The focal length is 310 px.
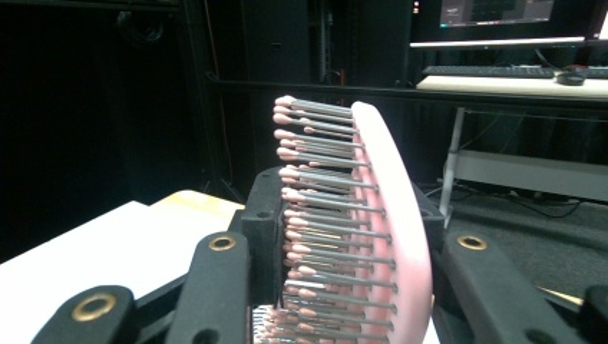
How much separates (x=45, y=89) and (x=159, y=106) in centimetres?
38.9

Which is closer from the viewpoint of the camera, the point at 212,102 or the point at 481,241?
the point at 481,241

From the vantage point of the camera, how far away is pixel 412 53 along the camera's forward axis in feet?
4.54

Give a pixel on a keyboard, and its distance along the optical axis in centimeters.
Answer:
(495, 70), 116.8 centimeters

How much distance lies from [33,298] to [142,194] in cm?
104.9

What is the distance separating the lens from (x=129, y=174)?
123.6cm

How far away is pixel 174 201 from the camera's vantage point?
54.9 centimetres

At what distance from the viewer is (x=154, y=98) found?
1252mm

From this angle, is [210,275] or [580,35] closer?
[210,275]

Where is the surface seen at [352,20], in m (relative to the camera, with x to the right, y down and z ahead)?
(0.271, -0.844, 1.733)

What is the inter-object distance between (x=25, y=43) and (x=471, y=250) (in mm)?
1227

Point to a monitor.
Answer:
(495, 15)

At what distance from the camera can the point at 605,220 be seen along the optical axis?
159.4cm

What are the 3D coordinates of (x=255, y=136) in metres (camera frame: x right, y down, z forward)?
(-0.217, -0.161, 1.431)

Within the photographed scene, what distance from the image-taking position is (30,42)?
0.90m

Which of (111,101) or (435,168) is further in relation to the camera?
(435,168)

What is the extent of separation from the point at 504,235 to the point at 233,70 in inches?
57.85

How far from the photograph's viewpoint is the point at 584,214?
164.4cm

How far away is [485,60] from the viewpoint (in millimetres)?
1320
